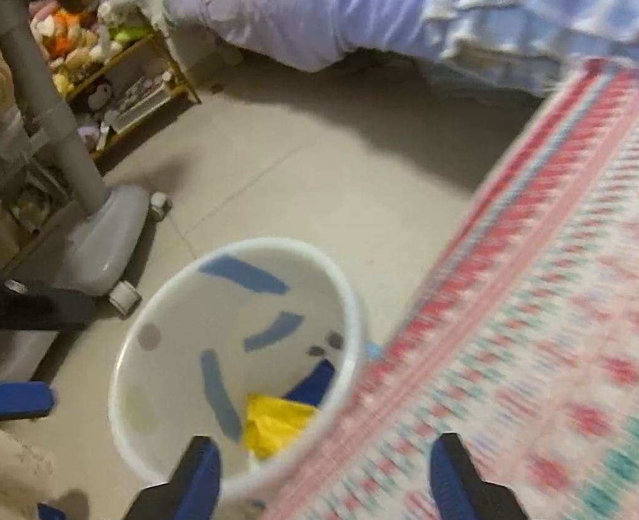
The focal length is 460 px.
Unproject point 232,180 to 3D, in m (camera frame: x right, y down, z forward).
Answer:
(-0.203, -0.187, 1.068)

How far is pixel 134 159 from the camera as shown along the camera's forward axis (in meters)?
1.463

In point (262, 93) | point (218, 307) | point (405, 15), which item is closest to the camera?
point (218, 307)

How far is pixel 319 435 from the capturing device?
0.727 feet

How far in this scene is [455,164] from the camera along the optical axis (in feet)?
2.626

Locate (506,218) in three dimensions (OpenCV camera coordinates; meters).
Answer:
(0.107, -0.026, 0.254)

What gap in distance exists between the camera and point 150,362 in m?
0.333

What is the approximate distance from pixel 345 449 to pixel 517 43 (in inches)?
14.89

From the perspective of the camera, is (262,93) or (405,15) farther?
(262,93)

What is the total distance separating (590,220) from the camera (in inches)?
8.99

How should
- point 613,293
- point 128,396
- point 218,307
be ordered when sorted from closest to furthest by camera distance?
1. point 613,293
2. point 128,396
3. point 218,307

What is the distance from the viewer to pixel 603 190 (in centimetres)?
23.7

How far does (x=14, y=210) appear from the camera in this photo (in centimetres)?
134.8

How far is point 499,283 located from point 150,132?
1.607 meters

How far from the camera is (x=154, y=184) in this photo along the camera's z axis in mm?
1248

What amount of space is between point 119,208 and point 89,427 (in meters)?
0.485

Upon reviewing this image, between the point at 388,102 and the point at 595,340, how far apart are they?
942mm

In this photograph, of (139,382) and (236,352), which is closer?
(139,382)

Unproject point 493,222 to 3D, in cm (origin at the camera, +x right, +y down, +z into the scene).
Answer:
(10.1, -2.4, 25.7)

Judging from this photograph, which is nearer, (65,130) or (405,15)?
(405,15)

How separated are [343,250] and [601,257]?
0.563 meters

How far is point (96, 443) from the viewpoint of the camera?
696 mm

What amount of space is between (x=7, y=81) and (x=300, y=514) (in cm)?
78.4
